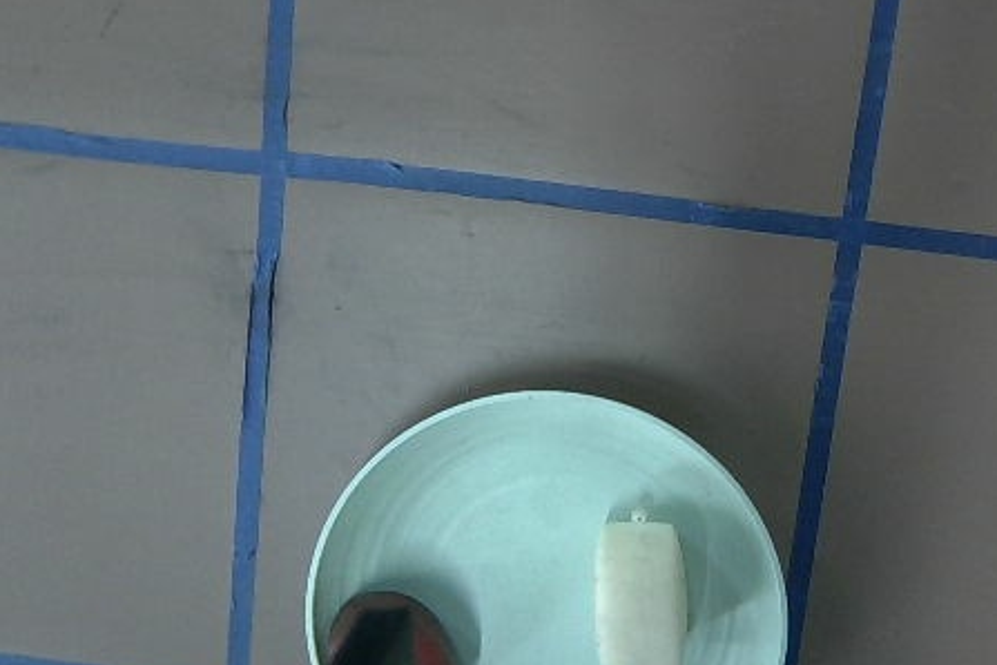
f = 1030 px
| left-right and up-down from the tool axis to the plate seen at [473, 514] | 8.5 cm to the left; 8.2 cm down |
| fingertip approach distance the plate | 27.8 cm |
